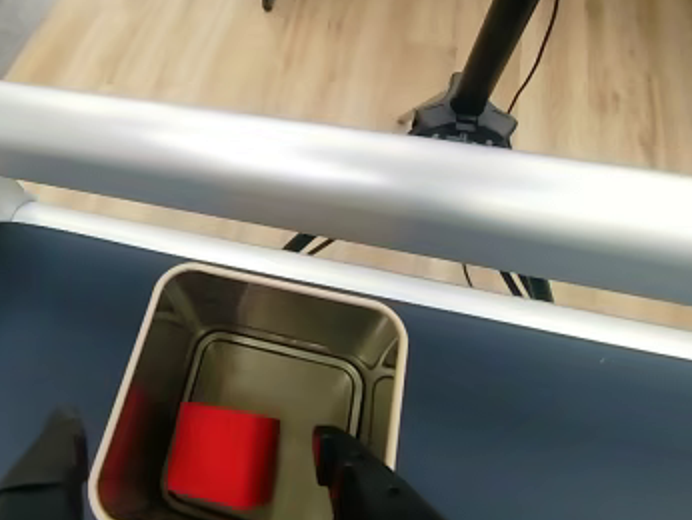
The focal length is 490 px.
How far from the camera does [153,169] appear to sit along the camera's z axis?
0.15 m

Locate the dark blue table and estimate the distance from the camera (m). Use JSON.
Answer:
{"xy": [633, 453], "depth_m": 0.217}

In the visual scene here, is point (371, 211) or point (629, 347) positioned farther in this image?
point (629, 347)

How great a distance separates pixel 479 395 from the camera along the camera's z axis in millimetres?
211

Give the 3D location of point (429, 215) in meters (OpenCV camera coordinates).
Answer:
(0.023, -0.013, 0.157)

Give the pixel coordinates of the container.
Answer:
(367, 343)

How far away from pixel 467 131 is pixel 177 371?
388mm

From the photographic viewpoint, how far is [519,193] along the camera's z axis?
0.16 m

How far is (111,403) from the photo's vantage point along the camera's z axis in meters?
0.19

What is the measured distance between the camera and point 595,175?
163 millimetres

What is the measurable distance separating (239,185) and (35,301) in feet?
0.38

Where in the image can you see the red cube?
(223, 459)

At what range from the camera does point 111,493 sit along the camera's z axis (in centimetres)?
12.7

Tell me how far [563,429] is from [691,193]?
97mm

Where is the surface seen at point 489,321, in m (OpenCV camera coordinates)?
(0.054, 0.024, 0.219)

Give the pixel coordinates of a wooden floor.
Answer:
(593,43)

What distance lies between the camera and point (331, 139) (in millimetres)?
154

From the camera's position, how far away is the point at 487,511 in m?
0.20

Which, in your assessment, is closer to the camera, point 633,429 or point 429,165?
point 429,165

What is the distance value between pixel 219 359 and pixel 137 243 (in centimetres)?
6.4

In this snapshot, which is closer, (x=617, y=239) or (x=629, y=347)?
(x=617, y=239)

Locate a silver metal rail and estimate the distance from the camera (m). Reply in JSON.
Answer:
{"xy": [393, 187], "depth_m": 0.153}
